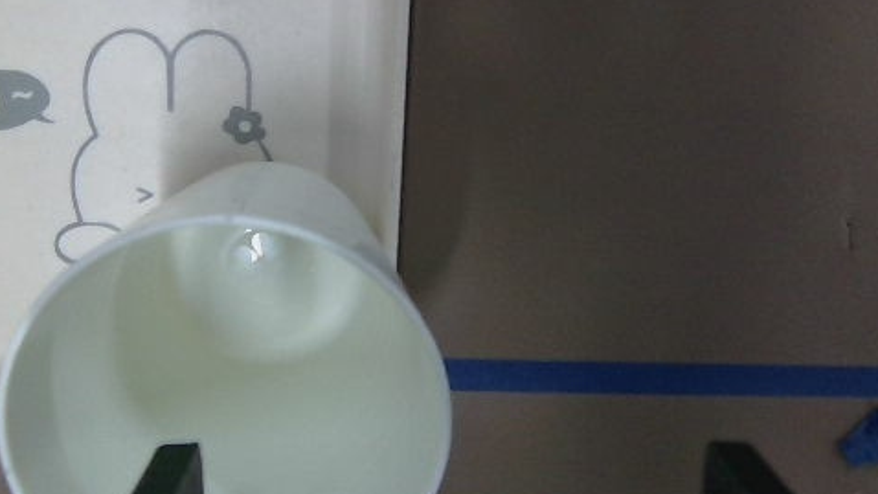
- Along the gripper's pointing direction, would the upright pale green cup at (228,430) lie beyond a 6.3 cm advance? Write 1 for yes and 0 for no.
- 0
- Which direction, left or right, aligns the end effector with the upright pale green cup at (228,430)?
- Hmm, left.
